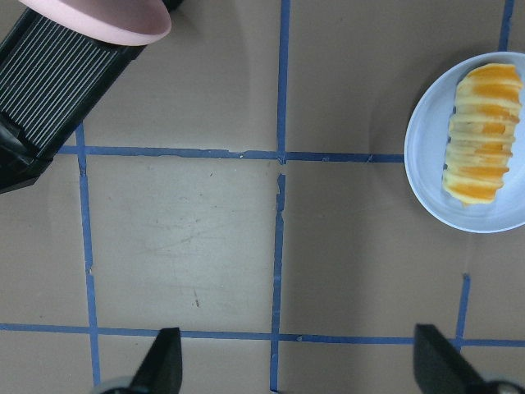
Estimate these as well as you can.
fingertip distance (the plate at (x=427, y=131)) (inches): 13.9
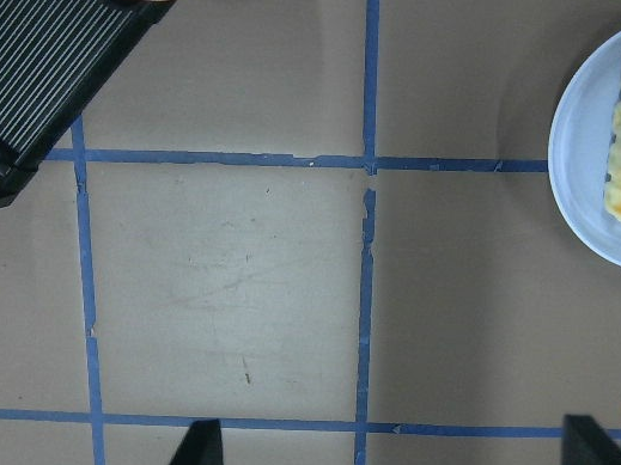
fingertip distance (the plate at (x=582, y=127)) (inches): 14.0
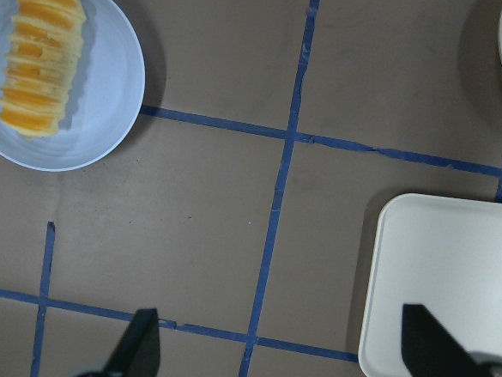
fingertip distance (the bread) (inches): 14.0
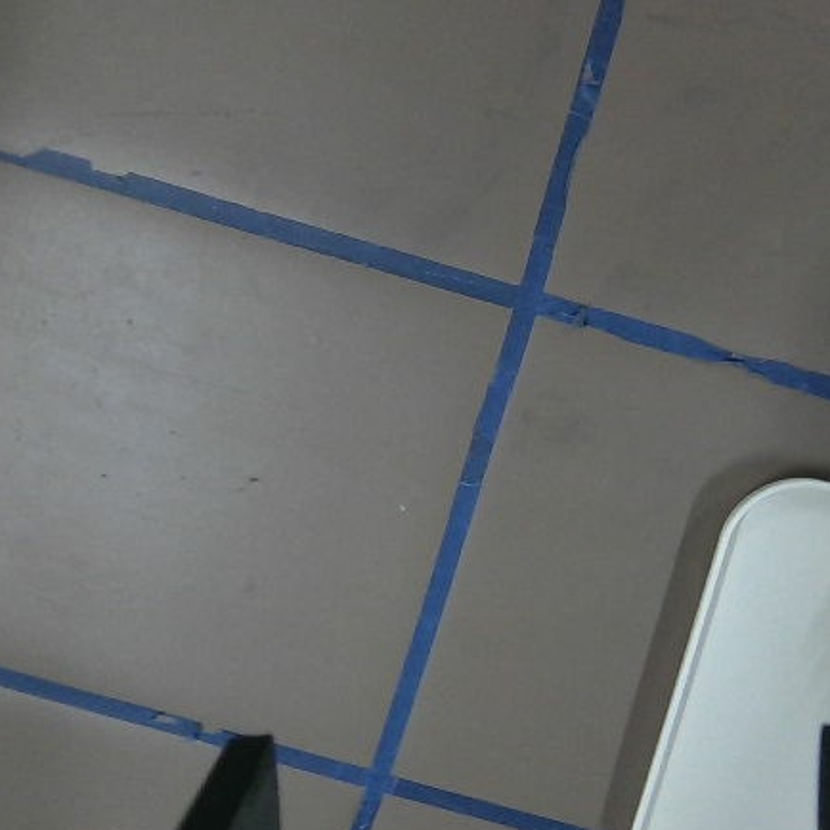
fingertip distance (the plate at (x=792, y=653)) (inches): 11.0
